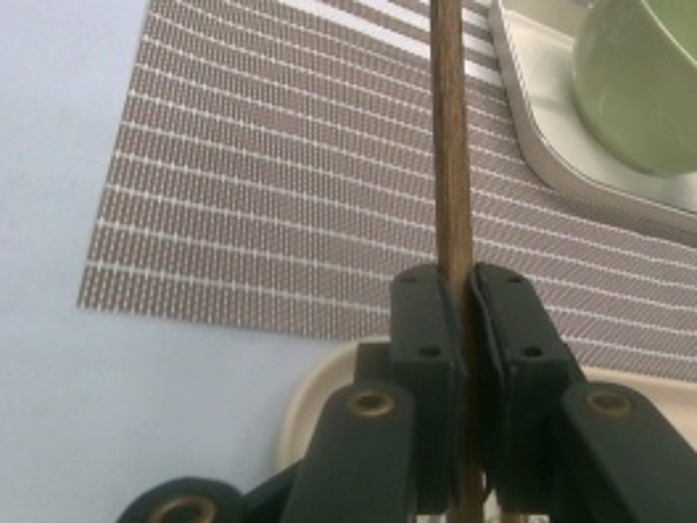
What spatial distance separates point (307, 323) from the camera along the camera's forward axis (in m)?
0.170

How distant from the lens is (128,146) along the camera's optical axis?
0.180 metres

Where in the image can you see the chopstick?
[450,130]

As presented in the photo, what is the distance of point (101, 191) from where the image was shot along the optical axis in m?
0.168

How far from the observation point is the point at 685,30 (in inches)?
11.95

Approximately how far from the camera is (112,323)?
15.0 cm

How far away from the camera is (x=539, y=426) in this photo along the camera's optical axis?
73mm

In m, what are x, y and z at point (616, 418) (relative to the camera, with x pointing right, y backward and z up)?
(0.031, -0.064, -0.018)

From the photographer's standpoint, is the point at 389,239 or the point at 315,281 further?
the point at 389,239

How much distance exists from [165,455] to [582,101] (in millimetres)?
250

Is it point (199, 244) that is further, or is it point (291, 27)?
point (291, 27)

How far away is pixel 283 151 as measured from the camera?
20.3 cm

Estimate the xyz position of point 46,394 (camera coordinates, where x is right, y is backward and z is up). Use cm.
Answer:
(-6.8, -13.5, -3.0)

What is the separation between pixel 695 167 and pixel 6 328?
0.938 ft

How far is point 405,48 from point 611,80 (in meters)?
0.096

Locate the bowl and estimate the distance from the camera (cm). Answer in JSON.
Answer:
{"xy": [674, 72], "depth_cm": 22.8}

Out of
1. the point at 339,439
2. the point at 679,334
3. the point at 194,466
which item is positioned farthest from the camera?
the point at 679,334

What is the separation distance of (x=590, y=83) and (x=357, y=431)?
0.259 metres

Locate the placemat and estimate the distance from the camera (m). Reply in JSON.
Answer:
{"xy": [278, 199], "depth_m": 0.191}

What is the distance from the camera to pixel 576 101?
0.286 m
